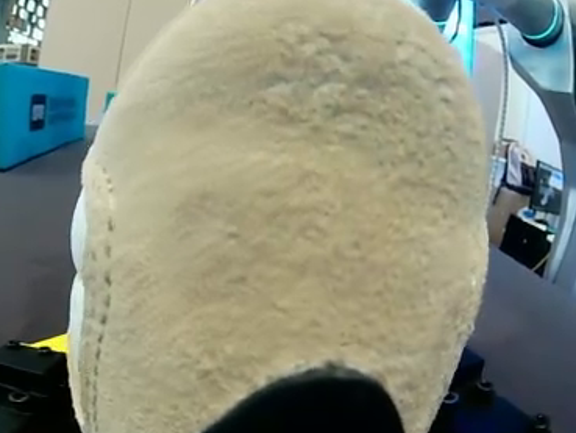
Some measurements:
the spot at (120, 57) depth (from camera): 1.964 metres.
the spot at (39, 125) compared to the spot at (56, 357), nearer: The spot at (56, 357).
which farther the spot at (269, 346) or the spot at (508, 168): The spot at (508, 168).
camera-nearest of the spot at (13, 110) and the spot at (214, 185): The spot at (214, 185).
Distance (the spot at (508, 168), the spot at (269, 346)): 3.234 metres.
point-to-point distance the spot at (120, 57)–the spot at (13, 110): 2.129 metres.
